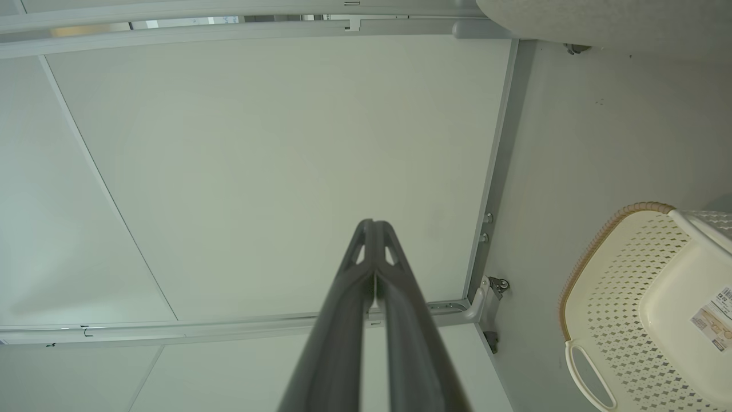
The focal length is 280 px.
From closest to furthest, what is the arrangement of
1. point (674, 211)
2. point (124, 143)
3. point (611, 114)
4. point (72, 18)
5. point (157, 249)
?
point (674, 211) → point (611, 114) → point (72, 18) → point (124, 143) → point (157, 249)

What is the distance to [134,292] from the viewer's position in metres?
1.019

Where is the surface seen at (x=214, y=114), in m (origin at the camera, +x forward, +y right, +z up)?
(0.740, -0.400, 0.246)

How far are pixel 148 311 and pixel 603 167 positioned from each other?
59.04 inches

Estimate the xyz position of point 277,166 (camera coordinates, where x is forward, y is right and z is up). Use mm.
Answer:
(822, -258, 116)

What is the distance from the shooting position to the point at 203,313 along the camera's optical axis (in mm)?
1091

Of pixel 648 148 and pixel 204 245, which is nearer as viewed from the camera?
pixel 648 148

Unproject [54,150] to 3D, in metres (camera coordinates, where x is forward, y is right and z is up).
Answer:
(0.750, -0.881, 0.161)

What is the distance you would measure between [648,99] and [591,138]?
0.426 ft

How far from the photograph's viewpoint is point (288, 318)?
3.633 feet

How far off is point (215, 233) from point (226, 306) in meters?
0.343

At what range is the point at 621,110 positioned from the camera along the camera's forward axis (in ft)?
1.629

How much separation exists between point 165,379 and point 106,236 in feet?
1.667

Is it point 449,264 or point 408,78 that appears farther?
point 449,264

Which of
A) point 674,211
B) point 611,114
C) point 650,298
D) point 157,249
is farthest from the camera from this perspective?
point 157,249

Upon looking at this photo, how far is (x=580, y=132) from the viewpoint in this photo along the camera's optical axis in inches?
23.50

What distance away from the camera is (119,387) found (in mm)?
866

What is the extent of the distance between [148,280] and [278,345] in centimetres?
53.0

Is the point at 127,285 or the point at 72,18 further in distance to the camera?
the point at 127,285

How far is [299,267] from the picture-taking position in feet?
3.313

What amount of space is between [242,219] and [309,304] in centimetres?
43.7

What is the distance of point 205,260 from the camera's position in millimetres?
967

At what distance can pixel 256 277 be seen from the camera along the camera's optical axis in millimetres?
1020
